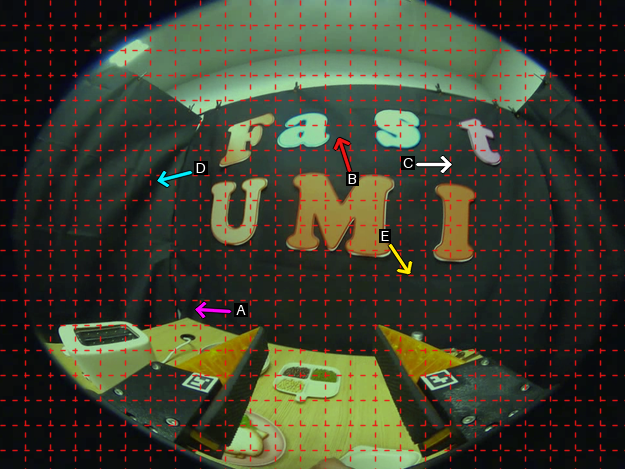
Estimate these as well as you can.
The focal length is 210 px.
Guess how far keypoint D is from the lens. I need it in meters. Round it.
1.03 metres
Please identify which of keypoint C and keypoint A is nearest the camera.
keypoint C
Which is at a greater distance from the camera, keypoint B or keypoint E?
keypoint B
